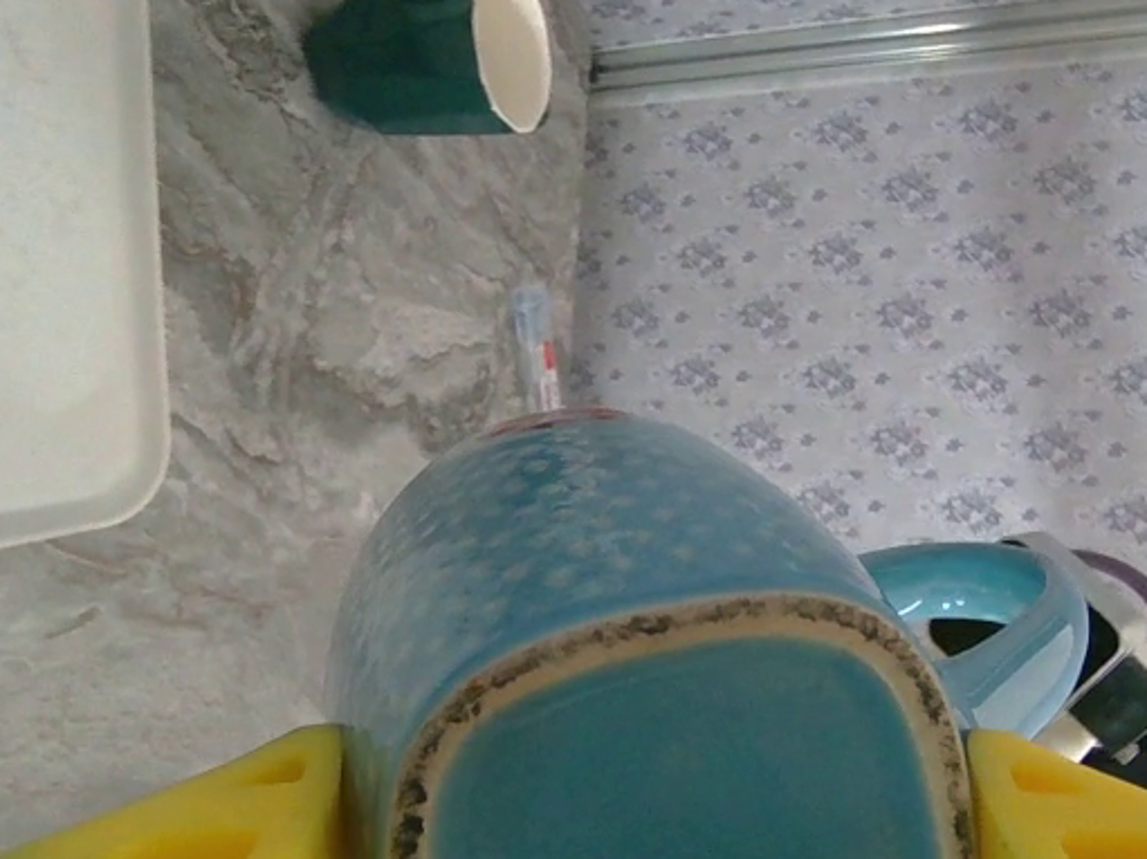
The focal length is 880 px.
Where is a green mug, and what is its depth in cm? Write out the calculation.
Position in the image: (436, 50)
Endpoints: (313, 26), (549, 31)
Apparent size = sqrt((549 - 313)**2 + (31 - 26)**2) = 236 px
True size ~ 12.5 cm
Distance = focal length * true size / apparent size = 880 * 12.5 / 236 = 46.6 cm
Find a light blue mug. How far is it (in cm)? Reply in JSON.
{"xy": [656, 741], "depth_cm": 7.0}
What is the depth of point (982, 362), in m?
0.776
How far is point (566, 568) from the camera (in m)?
0.075
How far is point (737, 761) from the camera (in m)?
0.071
